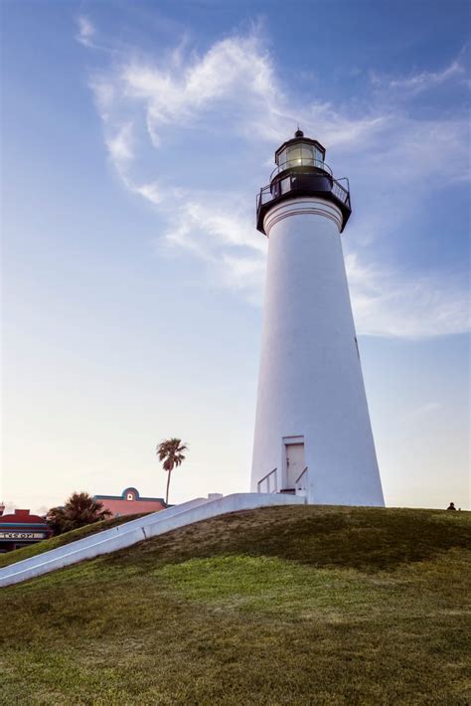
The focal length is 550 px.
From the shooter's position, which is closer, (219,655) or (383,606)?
(219,655)

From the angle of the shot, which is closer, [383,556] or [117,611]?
[117,611]

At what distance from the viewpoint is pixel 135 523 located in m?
18.2

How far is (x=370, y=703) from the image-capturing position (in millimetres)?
5172

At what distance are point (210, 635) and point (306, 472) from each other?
12761mm

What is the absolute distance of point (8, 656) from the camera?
775cm

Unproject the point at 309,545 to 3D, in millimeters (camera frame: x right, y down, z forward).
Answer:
(1720, 4469, 12766)

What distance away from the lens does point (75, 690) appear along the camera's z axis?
6.08 metres

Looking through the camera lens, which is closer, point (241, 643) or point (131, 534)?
point (241, 643)

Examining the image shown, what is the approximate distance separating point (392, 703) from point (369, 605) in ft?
11.5

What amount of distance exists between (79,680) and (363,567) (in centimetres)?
634

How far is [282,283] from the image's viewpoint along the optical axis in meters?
23.2

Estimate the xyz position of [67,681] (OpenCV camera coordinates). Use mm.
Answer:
(-1967, 3835, 6414)

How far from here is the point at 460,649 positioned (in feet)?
20.8

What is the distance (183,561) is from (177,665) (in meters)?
6.47

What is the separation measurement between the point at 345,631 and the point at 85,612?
4.92 metres

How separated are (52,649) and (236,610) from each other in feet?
9.40

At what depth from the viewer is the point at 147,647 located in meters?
7.39

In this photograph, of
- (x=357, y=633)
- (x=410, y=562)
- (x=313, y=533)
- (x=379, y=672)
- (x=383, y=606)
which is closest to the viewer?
(x=379, y=672)

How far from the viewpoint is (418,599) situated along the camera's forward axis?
8.90 m

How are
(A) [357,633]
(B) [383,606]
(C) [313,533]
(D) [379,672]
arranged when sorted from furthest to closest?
(C) [313,533]
(B) [383,606]
(A) [357,633]
(D) [379,672]

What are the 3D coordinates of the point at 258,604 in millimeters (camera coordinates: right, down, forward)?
(390, 4190, 9172)

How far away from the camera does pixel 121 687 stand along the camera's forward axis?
6031 mm
